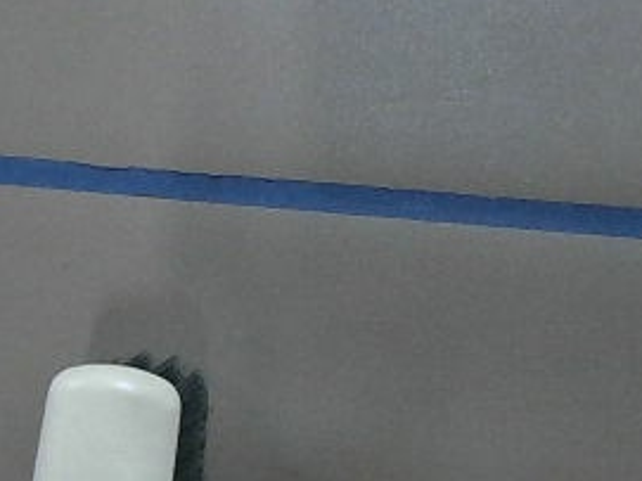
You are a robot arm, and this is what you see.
Say the depth of the surface at (302, 444).
35.7 centimetres.

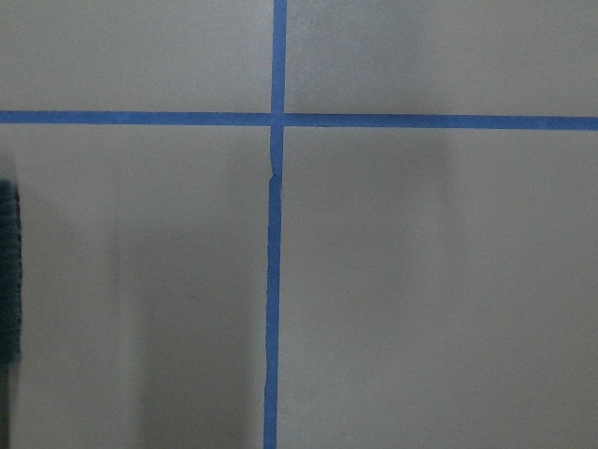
Say the depth of the surface at (9, 77).
34.0 centimetres.

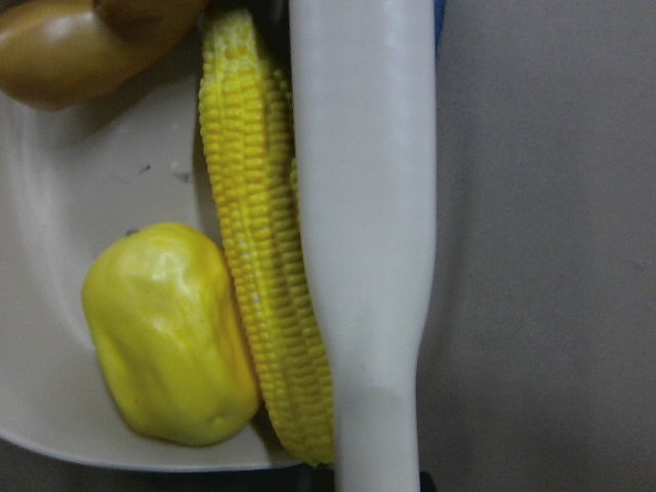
Say the depth of the surface at (608, 163).
21.1 centimetres.

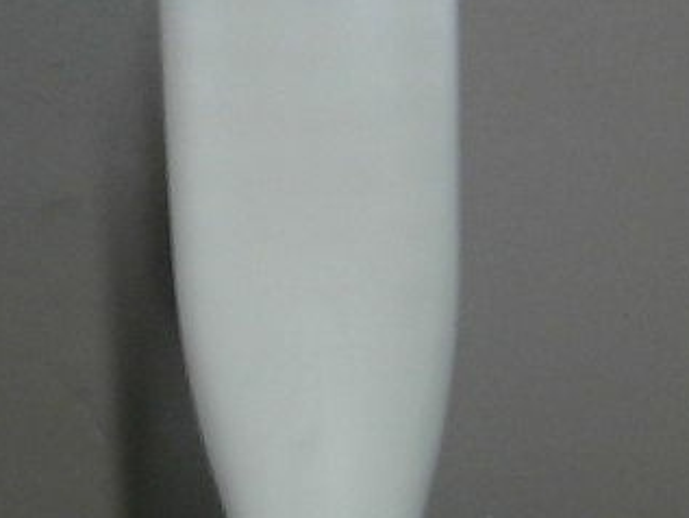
Say the depth of the surface at (529, 471).
33.4 centimetres.

